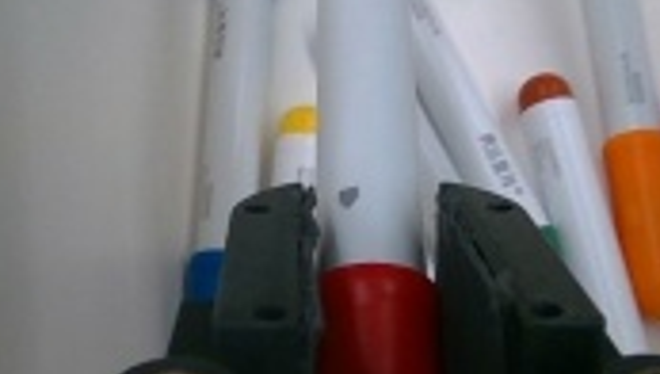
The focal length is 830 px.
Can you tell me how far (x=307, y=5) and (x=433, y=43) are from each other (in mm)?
37

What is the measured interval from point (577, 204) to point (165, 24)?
111 millimetres

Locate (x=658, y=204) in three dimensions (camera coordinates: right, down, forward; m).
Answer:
(0.081, 0.004, 0.206)

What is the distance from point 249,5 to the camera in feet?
0.72

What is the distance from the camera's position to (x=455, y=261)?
3.64 inches

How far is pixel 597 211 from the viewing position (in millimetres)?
206

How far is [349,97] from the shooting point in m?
0.12

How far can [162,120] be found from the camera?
0.641ft

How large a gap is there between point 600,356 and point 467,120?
149mm

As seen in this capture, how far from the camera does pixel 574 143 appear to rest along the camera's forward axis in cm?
21.4

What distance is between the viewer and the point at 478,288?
0.08 metres

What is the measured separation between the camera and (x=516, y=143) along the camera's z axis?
227 millimetres

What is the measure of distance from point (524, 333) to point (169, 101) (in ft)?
0.47

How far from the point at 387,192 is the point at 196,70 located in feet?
0.40

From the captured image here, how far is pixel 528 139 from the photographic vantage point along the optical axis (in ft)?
0.73

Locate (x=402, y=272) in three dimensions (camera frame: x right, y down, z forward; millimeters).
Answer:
(9, 10, 99)

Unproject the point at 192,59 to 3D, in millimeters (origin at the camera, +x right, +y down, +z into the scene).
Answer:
(-36, -34, 218)
